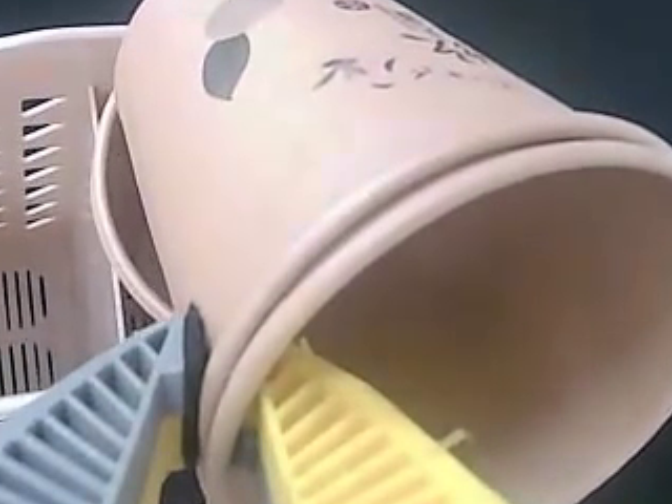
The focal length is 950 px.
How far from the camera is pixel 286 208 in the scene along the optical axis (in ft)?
0.395

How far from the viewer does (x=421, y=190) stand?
113mm

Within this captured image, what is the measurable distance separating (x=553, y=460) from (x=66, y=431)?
103mm

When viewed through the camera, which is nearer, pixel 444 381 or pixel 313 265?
pixel 313 265

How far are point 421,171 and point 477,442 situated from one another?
0.085m

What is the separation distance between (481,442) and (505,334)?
0.020 m

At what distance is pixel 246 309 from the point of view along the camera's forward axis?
0.384 ft

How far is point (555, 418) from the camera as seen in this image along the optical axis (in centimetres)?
17.9

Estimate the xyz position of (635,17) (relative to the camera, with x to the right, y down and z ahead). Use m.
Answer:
(0.167, -0.131, 0.534)

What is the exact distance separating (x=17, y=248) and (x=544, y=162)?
0.896 ft

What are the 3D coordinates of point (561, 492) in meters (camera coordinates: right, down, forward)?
(0.040, 0.042, 0.174)

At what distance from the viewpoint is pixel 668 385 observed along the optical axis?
6.58 inches

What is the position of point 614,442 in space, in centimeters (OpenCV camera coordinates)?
(4.8, 3.3, 17.2)

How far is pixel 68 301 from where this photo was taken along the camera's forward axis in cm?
37.0

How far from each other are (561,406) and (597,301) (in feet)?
0.069

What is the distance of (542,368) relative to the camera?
18.2 centimetres

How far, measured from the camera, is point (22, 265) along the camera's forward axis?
361 mm

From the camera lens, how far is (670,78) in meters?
0.528

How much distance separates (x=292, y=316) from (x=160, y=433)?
0.020 m
